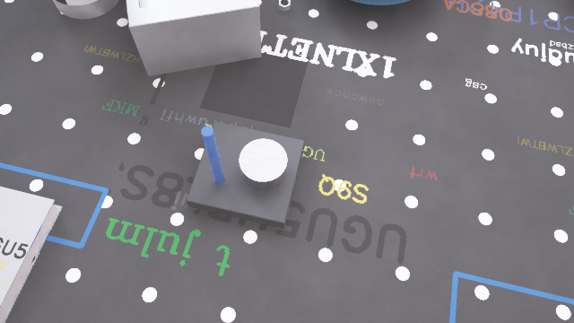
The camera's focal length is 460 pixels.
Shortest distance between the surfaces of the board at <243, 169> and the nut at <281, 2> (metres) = 0.123
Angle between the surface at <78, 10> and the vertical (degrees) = 0
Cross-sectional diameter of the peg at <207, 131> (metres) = 0.006
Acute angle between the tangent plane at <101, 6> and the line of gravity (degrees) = 0
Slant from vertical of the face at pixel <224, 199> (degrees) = 90
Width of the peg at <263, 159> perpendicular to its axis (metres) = 0.031
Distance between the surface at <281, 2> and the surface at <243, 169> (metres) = 0.169
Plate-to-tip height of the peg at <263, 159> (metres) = 0.014
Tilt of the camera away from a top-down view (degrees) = 26
